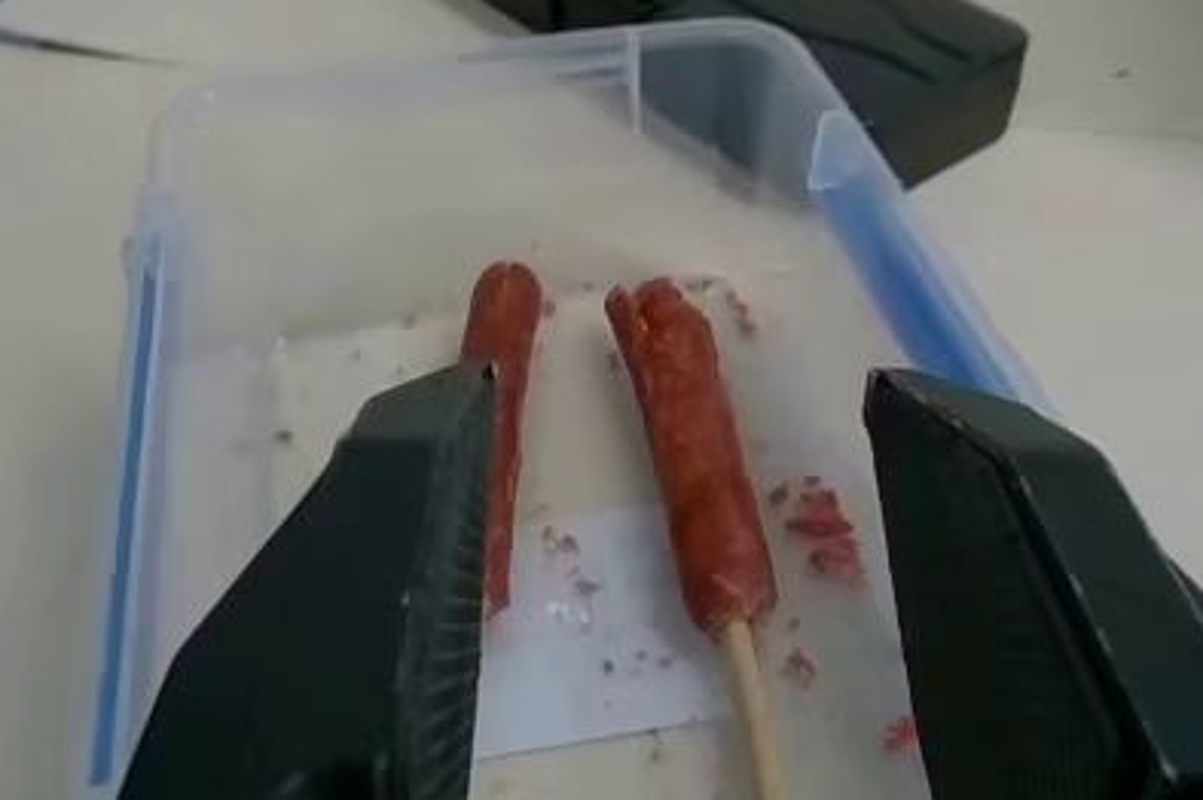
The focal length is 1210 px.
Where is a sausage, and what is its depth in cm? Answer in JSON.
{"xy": [670, 352], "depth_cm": 26.3}
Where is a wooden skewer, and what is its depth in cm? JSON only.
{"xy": [764, 755], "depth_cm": 20.1}
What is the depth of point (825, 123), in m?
0.261
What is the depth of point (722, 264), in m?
0.301
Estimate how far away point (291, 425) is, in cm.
27.0
